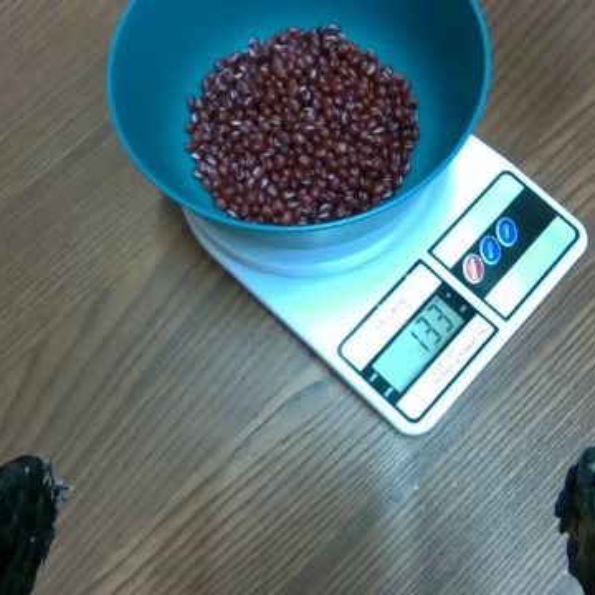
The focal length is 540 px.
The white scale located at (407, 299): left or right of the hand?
right
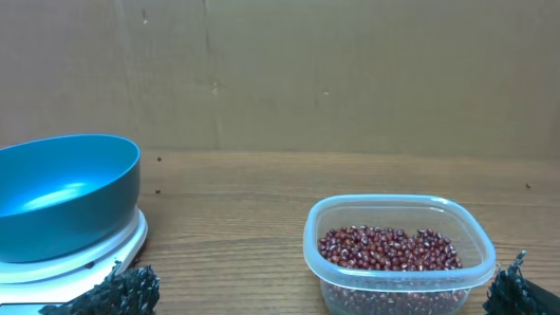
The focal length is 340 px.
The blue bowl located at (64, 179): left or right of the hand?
left
